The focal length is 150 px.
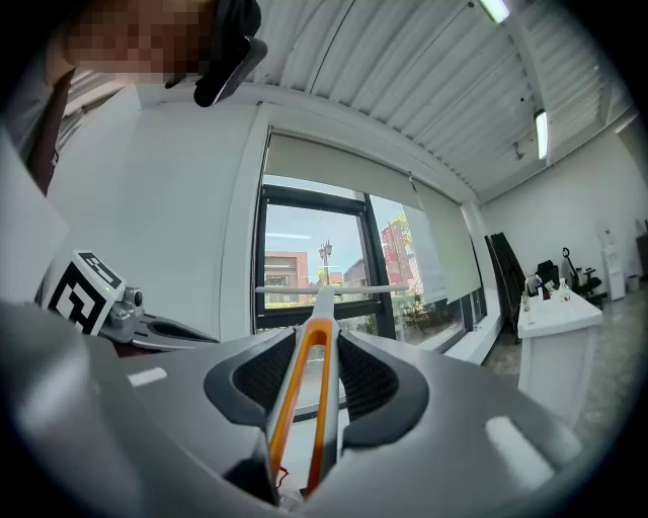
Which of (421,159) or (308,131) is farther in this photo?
(421,159)

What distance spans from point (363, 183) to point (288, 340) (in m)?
1.500

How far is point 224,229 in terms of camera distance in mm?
590

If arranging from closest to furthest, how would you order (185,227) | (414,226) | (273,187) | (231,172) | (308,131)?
(185,227) → (231,172) → (273,187) → (308,131) → (414,226)

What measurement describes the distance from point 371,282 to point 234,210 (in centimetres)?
103.7

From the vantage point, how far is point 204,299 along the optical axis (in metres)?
0.492

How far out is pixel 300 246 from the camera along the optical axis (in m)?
1.075

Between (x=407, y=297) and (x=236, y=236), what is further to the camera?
(x=407, y=297)

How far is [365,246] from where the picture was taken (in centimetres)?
124.6

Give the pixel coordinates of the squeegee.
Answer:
(344, 290)

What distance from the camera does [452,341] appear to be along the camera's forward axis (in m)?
1.376

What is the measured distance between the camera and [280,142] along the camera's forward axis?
114.5 cm

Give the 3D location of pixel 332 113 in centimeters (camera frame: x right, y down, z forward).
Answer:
(11.7, -132.3, 112.1)

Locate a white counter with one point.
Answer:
(558, 314)

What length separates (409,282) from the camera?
134.2 centimetres

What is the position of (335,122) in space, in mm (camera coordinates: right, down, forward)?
(150, -1273, 1191)

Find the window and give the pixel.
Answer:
(305,248)

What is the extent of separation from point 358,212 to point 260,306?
41.48 inches

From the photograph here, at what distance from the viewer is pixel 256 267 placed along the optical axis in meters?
0.850

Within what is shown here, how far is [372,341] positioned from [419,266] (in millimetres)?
1710
